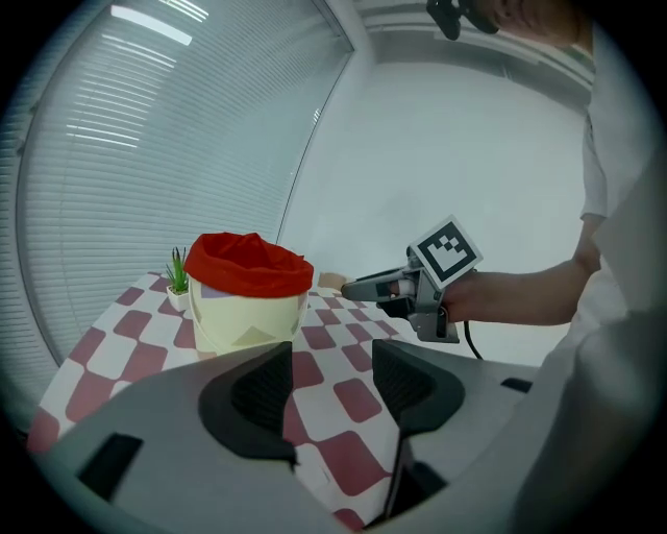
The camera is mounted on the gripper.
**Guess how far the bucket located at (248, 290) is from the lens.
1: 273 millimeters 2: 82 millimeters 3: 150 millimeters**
3

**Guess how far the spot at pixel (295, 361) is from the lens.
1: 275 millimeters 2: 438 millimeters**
1

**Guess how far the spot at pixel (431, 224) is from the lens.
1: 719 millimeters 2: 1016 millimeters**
1

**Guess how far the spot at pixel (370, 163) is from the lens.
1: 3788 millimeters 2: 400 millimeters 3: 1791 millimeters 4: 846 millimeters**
4

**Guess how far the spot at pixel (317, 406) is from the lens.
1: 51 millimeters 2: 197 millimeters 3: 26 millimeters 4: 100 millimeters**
2

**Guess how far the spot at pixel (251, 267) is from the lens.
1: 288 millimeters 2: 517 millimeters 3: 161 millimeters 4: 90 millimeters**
1

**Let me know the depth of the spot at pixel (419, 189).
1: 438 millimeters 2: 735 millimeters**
2

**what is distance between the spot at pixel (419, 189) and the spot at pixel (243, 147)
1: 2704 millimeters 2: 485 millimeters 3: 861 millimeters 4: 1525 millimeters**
3

